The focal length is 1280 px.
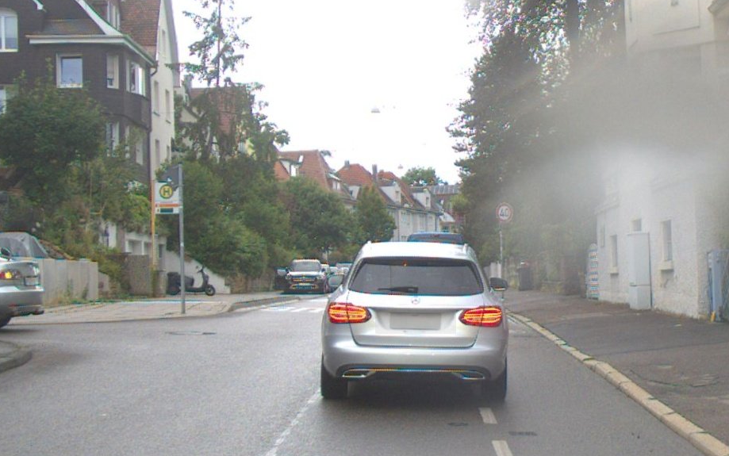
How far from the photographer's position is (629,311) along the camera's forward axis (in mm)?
23841

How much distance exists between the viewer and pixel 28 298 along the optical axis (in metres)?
20.6

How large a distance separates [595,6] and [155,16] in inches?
1606

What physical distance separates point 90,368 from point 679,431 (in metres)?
7.20

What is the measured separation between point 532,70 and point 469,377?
23.2 metres

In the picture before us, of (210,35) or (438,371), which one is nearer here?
(438,371)

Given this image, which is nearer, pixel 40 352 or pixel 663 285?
pixel 40 352

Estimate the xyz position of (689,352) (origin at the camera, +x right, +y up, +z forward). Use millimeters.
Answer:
(3947, -1446, 15283)

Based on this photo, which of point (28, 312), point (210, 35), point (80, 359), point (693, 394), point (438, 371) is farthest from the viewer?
point (210, 35)

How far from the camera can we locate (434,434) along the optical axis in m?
10.0

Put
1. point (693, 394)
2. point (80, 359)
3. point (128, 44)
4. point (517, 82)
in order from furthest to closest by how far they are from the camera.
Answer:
1. point (128, 44)
2. point (517, 82)
3. point (80, 359)
4. point (693, 394)

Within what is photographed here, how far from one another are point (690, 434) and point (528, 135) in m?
24.7

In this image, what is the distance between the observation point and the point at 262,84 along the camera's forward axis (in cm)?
6819

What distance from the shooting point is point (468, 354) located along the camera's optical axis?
440 inches

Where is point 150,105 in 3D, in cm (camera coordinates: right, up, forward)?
(-1091, 600, 6768)

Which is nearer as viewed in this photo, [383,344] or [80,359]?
[383,344]

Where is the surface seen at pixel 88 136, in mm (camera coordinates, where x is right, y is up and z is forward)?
(-7993, 2567, 38591)

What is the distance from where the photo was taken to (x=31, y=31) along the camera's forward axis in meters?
61.7

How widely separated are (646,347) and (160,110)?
5636cm

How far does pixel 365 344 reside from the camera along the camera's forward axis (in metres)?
11.3

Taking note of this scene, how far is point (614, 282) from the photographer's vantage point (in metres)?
29.4

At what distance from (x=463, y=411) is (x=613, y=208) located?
18.4 m

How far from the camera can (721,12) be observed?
77.3 feet
